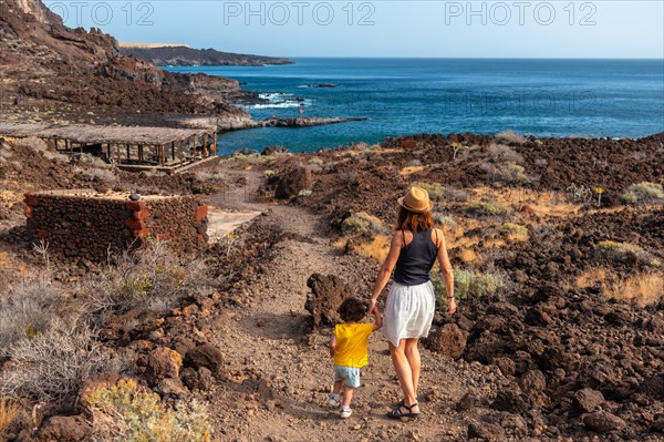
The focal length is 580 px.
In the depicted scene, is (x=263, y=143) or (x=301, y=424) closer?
(x=301, y=424)

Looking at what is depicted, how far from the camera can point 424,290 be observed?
4.69 metres

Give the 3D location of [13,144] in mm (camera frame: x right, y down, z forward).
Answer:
(-10837, -2601, 19828)

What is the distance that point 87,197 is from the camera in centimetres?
1097

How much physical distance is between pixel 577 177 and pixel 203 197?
42.0ft

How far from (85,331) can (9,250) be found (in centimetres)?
616

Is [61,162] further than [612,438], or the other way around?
[61,162]

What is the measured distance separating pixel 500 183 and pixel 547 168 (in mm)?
2631

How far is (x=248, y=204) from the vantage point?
61.9 ft

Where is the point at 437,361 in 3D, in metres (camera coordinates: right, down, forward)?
(1.12, 1.49, 6.17)

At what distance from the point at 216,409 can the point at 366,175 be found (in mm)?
16035

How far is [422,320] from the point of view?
466 centimetres

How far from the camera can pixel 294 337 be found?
6867 millimetres

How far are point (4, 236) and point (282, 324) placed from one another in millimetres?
7650

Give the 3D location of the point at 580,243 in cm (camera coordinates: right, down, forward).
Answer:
(495, 44, 1161)

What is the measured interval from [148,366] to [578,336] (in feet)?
15.3

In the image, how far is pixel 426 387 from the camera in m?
5.63

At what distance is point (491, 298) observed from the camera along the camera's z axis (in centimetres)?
809

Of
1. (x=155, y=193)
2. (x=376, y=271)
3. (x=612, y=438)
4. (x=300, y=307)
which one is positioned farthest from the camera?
(x=155, y=193)

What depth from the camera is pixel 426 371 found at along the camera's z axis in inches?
234

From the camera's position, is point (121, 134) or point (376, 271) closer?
point (376, 271)

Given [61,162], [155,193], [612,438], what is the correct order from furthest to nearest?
1. [61,162]
2. [155,193]
3. [612,438]

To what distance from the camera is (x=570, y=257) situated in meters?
10.3
